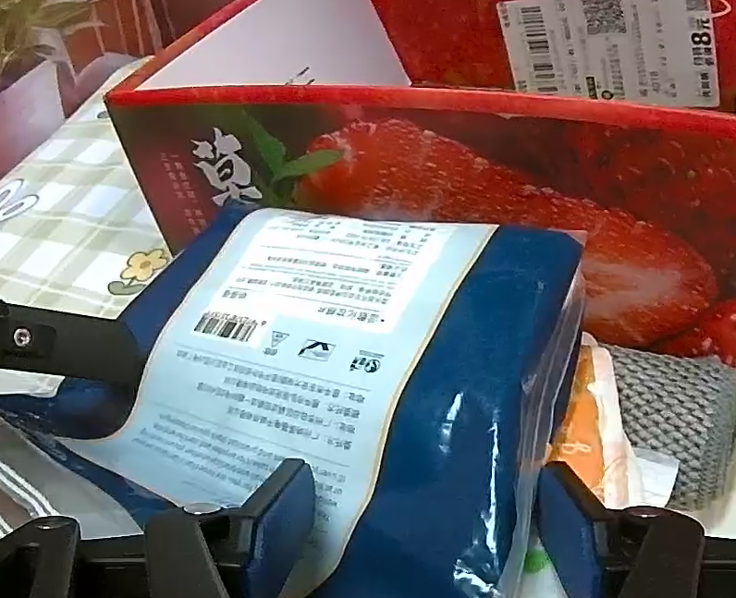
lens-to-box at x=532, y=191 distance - 21.0cm
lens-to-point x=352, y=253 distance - 20.6cm
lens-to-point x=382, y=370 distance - 15.8cm
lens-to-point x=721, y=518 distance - 21.2cm
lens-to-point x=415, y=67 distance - 45.1cm
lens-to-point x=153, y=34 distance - 70.6cm
